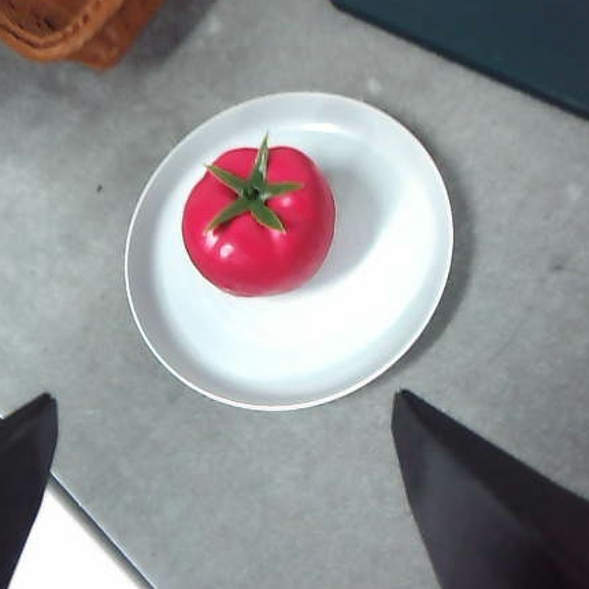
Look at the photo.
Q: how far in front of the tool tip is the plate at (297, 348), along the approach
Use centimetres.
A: 19.0 cm.
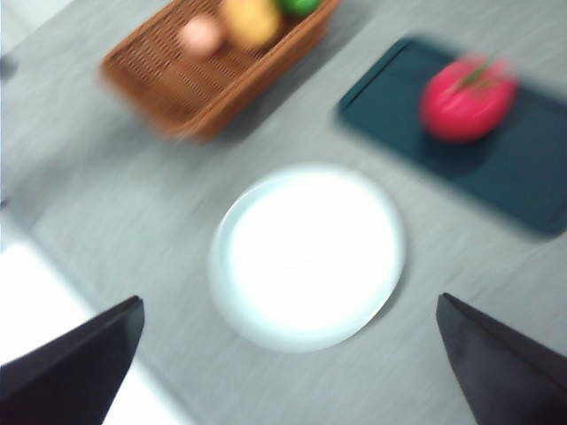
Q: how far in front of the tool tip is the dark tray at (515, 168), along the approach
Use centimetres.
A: 28.2 cm.
